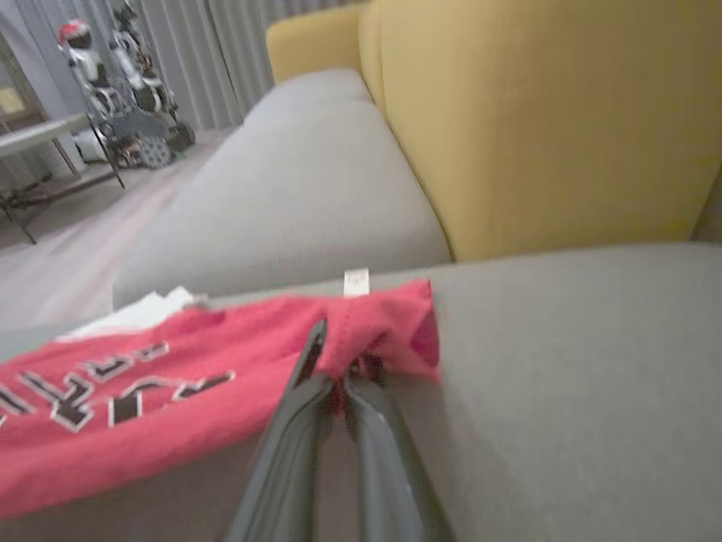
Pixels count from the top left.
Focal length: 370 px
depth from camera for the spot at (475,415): Roughly 10.0in
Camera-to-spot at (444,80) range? Roughly 20.7in
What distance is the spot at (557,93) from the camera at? Roughly 16.3in
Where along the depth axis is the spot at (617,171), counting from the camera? Roughly 18.1in
